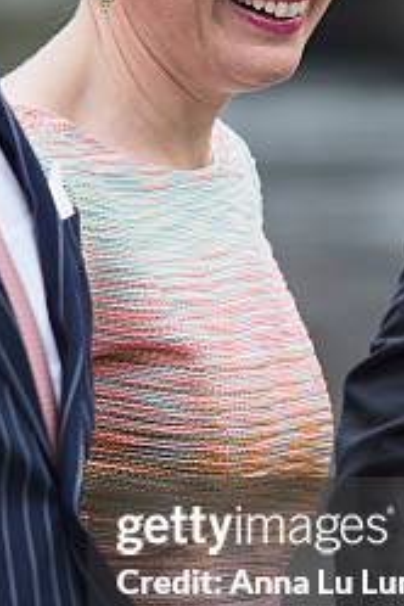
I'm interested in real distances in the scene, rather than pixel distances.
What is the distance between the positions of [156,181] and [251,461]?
30 centimetres

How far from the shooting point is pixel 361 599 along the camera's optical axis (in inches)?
204

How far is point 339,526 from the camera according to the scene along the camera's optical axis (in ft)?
17.2

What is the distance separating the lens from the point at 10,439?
4355 millimetres

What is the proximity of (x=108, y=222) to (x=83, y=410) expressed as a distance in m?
0.89

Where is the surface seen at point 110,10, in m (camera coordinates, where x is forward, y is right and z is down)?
(5.71, -0.08, -0.24)

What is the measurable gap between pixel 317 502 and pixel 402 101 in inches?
798

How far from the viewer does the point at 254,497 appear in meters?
5.49

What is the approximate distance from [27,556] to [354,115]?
21048 millimetres

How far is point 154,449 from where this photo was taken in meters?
5.40

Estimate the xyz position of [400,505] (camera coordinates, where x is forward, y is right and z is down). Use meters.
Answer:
(5.18, 0.15, 0.15)

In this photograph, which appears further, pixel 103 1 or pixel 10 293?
pixel 103 1

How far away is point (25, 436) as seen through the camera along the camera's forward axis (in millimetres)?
4398

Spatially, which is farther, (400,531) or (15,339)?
(400,531)

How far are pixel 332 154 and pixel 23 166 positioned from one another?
19529 millimetres

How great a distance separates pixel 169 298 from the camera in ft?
18.0

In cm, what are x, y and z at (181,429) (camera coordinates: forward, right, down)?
(541, -2, 10)

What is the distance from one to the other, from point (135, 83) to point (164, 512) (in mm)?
439

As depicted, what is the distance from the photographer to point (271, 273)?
5.77 metres

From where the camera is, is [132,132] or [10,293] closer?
[10,293]

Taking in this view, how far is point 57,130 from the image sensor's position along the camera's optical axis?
18.4ft
